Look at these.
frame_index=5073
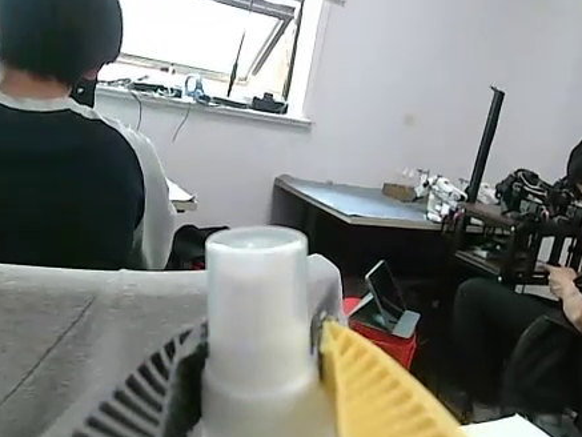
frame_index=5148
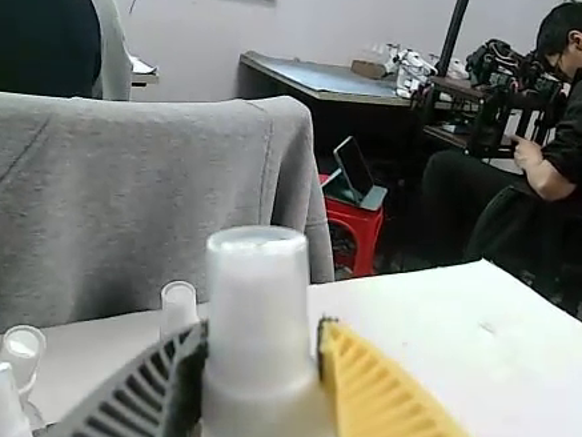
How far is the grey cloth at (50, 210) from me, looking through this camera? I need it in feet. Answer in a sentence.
The grey cloth at (50, 210) appears at a camera distance of 1.5 ft.
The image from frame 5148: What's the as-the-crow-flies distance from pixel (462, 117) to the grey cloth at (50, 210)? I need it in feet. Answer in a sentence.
The direct distance between pixel (462, 117) and the grey cloth at (50, 210) works out to 6.0 ft.
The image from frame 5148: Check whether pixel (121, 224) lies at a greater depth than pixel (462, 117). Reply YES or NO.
NO.
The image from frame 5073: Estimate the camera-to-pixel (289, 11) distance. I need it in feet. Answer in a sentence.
Pixel (289, 11) has a depth from the camera of 8.8 ft.
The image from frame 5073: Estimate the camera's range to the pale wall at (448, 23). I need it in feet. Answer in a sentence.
The camera is separated from the pale wall at (448, 23) by 9.4 ft.
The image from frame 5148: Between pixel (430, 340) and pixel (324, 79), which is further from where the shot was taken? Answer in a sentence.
Comparing how far pixel (324, 79) and pixel (430, 340) are from the camera, the farther is pixel (324, 79).
